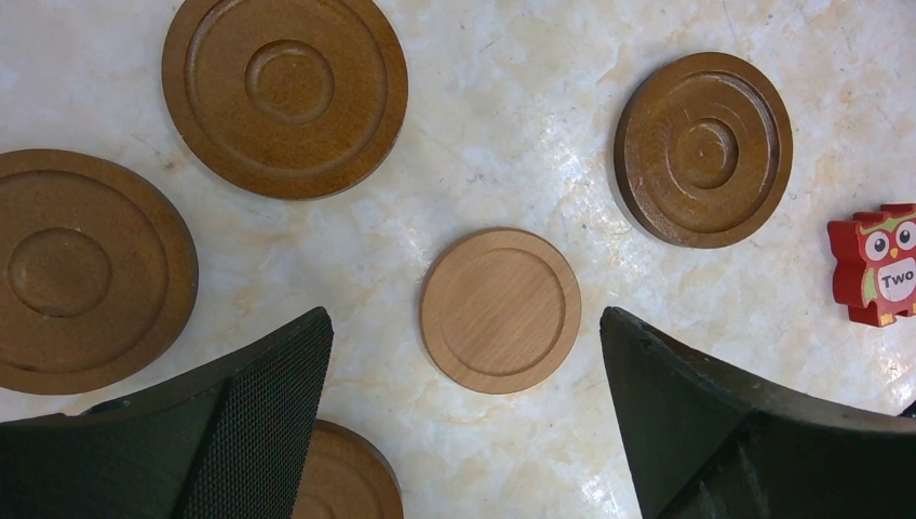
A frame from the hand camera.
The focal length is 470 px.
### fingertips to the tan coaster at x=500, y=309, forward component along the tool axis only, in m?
~0.060 m

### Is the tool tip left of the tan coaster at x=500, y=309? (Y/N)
Y

